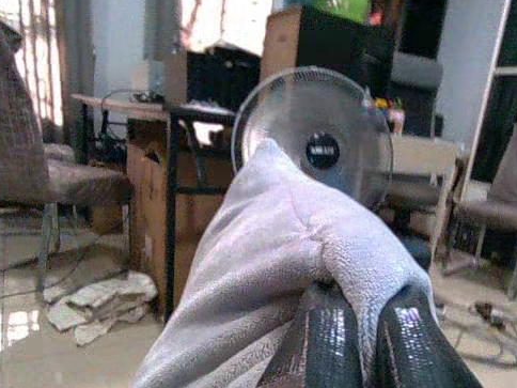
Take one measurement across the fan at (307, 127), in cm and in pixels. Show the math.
Physical span ≈ 39.7 cm
Endpoints: (240, 109), (391, 150)
Span in pixels = √((391 − 240)² + (150 − 109)²) = 156 px
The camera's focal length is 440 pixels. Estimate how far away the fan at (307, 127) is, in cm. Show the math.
Distance from the camera = focal length × physical span / span in pixels = 440 × 39.7 / 156 = 112.0 cm
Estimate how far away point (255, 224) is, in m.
0.127
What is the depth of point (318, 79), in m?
1.091
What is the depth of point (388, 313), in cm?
7.6
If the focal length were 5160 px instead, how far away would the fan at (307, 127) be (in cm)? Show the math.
Distance from the camera = focal length × physical span / span in pixels = 5160 × 39.7 / 156 = 1313.2 cm
